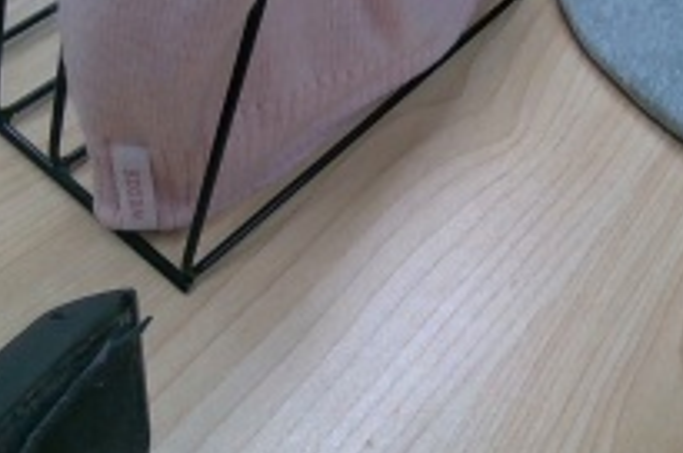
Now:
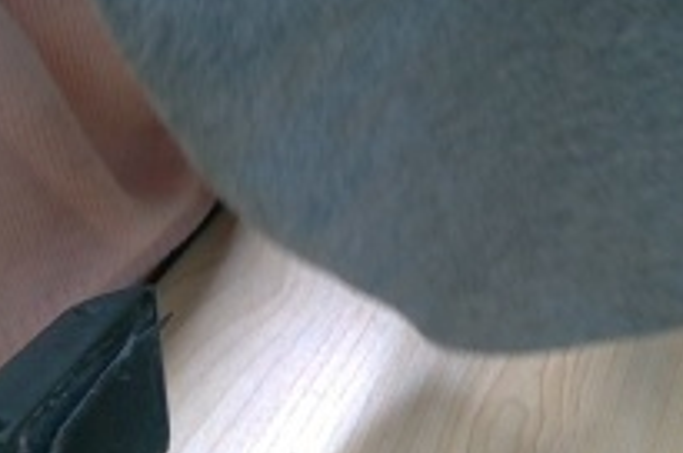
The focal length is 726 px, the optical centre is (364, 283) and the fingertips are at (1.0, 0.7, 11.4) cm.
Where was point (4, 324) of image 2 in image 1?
[280, 93]
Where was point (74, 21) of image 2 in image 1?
out of view
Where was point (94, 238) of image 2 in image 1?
[377, 20]
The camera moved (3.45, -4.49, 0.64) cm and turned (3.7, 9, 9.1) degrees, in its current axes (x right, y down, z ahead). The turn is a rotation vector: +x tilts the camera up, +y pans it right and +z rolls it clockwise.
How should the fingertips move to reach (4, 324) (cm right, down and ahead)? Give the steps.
Match in image 1: (280, 93)
Lens distortion: small
Corrected for the turn = (280, 93) rotated by (-3.7, -9, -9.1) degrees = (138, 162)
Parallax in y = 162 - 324 = -162 px
Pixels from centre = 162 - 283 = -121 px
Depth = (focal length * move down - pixels from centre * move ahead) / parallax = (726 * (-4.49) - (-121) * 0.64) / (-162) = (-3259.74 - (-77.44)) / (-162) = -3182.3 / (-162) = 19.6 cm
Right of the camera = (x - centre x) * depth / focal length = (4 - 364) * 19.6 / 726 = -9.7 cm
Down from the camera = (y - centre y) * depth / focal length = (324 - 283) * 19.6 / 726 = 1.1 cm
Offset = (right, down, depth) - fingertips = (-9.7, 1.1, 19.6) - (1.0, 0.7, 11.4) = (-10.7, 0.4, 8.2) cm
Between the fingers? no
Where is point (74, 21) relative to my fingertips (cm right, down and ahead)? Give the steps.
Match in image 1: out of view, so can't triangulate
Estimated depth ≈ 17.2 cm
Right of the camera = (x - centre x) * depth / focal length = (74 - 364) * 17.2 / 726 = -6.9 cm
Down from the camera = (y - centre y) * depth / focal length = (21 - 283) * 17.2 / 726 = -6.2 cm
Offset = (right, down, depth) - fingertips = (-6.9, -6.2, 17.2) - (1.0, 0.7, 11.4) = (-7.9, -6.9, 5.8) cm
Between the fingers? no
